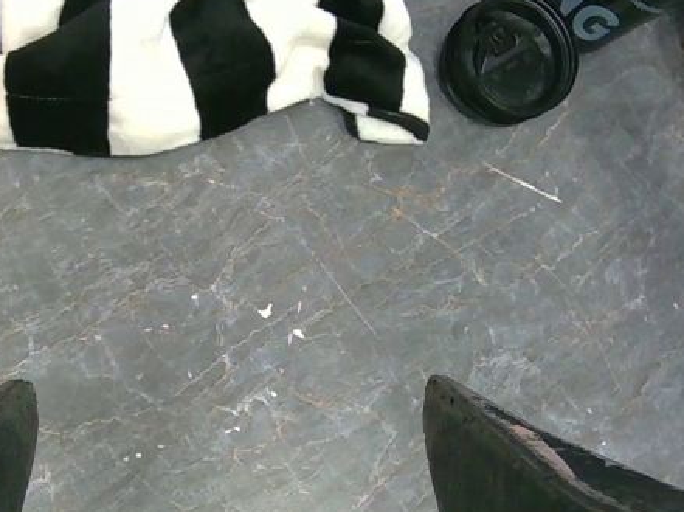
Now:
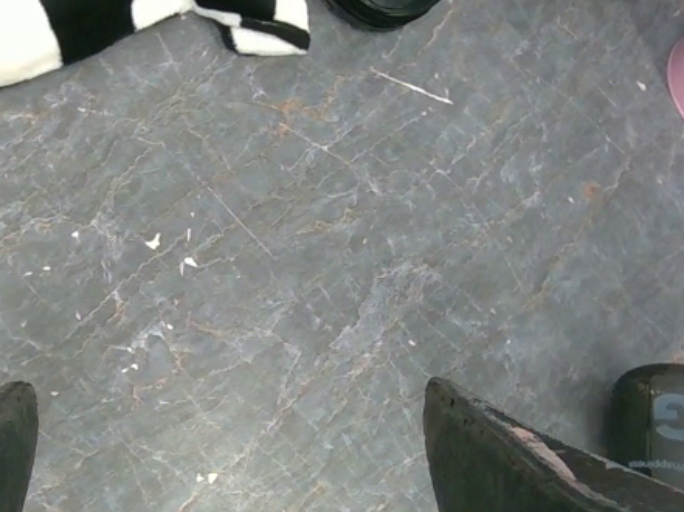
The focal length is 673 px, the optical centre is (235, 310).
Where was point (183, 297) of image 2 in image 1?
[289, 366]
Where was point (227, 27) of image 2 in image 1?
[352, 114]
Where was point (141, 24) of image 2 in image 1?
[274, 107]
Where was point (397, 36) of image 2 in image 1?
[511, 133]
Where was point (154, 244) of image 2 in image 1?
[266, 313]
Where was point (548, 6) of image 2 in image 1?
[662, 114]
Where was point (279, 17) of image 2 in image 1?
[405, 109]
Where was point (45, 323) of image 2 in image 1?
[159, 378]
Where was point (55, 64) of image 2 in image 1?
[193, 139]
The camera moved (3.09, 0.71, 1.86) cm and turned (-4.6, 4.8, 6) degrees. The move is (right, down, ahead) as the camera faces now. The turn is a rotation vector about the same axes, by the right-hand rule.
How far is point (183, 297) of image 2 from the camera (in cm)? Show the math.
In image 1: (289, 366)
Lens distortion: small
Without the rotation = (289, 366) rotated by (4.6, -4.8, -6) degrees = (235, 309)
Disparity in x = 235 − 183 = 52 px
Pixels from centre = 235 − 235 = 0 px
Depth = (focal length × move right − pixels from centre × move ahead) ÷ disparity = (673 × 3.09 − 0 × 1.86) ÷ 52 = (2079.57 − 0) ÷ 52 = 2079.57 ÷ 52 = 40.0 cm
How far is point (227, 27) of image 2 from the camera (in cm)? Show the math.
In image 1: (352, 114)
Lens distortion: small
Without the rotation = (352, 114) rotated by (4.6, -4.8, -6) degrees = (273, 48)
Disparity in x = 273 − 227 = 46 px
Pixels from centre = 273 − 235 = 38 px
Depth = (focal length × move right − pixels from centre × move ahead) ÷ disparity = (673 × 3.09 − 38 × 1.86) ÷ 46 = (2079.57 − 70.68) ÷ 46 = 2008.89 ÷ 46 = 43.7 cm
